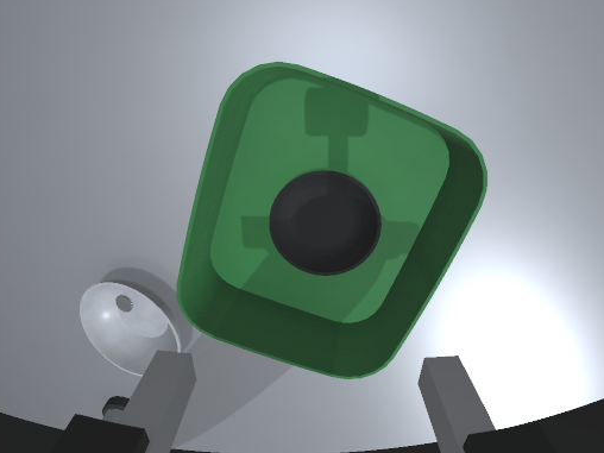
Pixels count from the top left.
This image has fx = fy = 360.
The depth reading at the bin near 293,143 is 0.279 metres.
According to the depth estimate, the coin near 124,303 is 0.349 metres from the camera.
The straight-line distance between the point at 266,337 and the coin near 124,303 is 0.176 metres.
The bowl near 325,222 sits 0.297 metres from the camera.
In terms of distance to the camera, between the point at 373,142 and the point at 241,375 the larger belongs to the point at 241,375.
